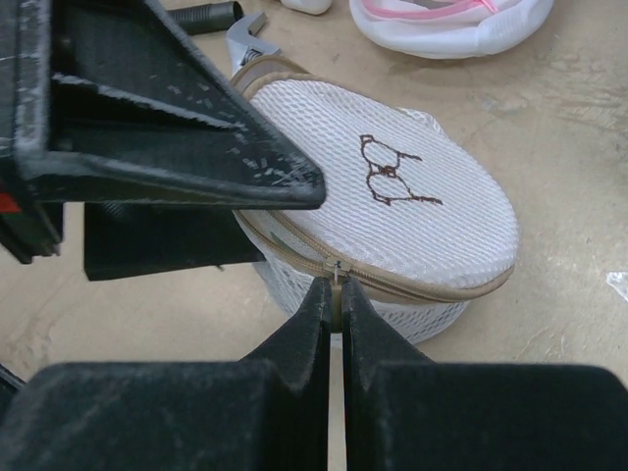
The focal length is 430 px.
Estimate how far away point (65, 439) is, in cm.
3.1
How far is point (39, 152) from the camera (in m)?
0.092
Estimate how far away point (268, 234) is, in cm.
16.3
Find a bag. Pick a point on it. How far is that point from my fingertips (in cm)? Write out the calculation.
Where the fingertips would meet: at (337, 286), depth ≈ 15.0 cm
Bag: at (470, 28), depth ≈ 30.8 cm
Forward = object depth − fingertip depth = 30.8 − 15.0 = 15.8 cm
Right of the fingertips ≈ 9.5 cm
Down from the fingertips ≈ -17.1 cm
Total distance = √(forward² + right² + down²) = √(15.8² + 9.5² + (-17.1)²) = 25.1 cm
